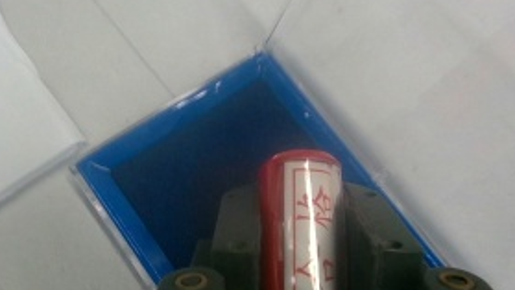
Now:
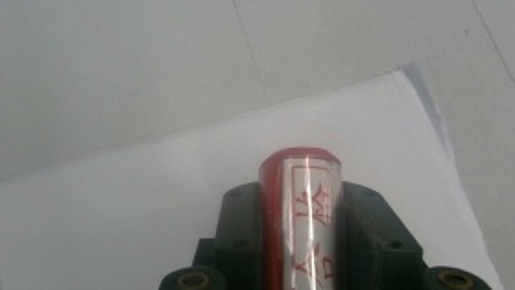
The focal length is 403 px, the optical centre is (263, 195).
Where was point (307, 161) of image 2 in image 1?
moved
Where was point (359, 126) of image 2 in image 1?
out of view
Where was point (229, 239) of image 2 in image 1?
on the gripper
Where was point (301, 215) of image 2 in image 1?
moved
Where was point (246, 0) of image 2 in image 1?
out of view
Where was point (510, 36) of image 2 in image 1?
out of view
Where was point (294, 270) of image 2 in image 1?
moved
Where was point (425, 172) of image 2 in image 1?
out of view
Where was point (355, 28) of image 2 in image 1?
out of view
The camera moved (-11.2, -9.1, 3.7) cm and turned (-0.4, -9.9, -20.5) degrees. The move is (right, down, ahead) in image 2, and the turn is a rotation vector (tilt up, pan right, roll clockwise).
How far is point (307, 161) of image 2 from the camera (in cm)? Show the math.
Same point in image 1: it moved, so can't triangulate
Estimated depth ≈ 9.8 cm
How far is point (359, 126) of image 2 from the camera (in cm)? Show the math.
Same point in image 1: out of view, so can't triangulate
Estimated depth ≈ 14.2 cm
